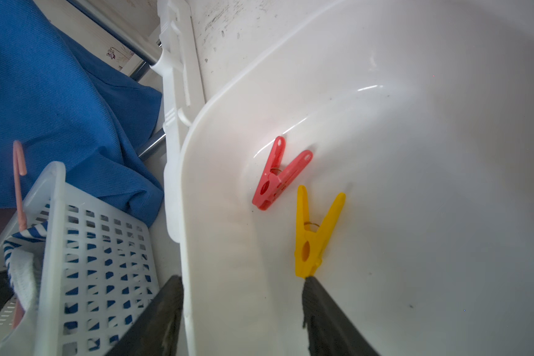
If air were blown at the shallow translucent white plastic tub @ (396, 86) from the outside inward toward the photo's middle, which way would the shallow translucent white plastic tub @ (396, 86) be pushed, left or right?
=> left
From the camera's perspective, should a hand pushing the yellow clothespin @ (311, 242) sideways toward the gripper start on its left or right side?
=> right
